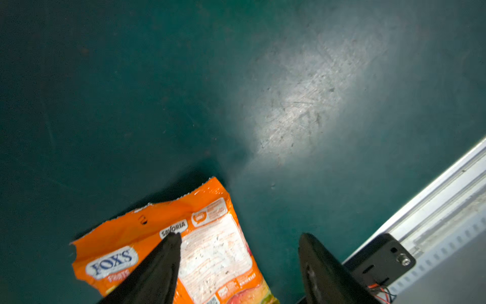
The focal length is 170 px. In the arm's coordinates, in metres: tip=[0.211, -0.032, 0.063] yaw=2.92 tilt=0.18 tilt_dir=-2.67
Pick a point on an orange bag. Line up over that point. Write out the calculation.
Orange bag: at (220, 274)
Spot straight below the gripper: (231, 187)
Error right in the picture: about -0.013 m
Error up in the picture: about -0.070 m
Picture right, in the arm's axes = (cos(yaw), sin(yaw)) = (cos(2.92), sin(2.92)) = (-0.976, 0.220)
Picture up, in the arm's axes = (-sin(yaw), cos(yaw)) = (-0.220, -0.976)
Move = error right * picture right + error up * picture up = -0.013 * (-0.976, 0.220) + (-0.070) * (-0.220, -0.976) = (0.028, 0.065) m
New position = tip + move = (0.211, -0.032) + (0.028, 0.065) = (0.239, 0.033) m
Distance to move = sqrt(0.028^2 + 0.065^2) = 0.071 m
Lined up to begin with (within 0.02 m)? 0.071 >= 0.02, so no
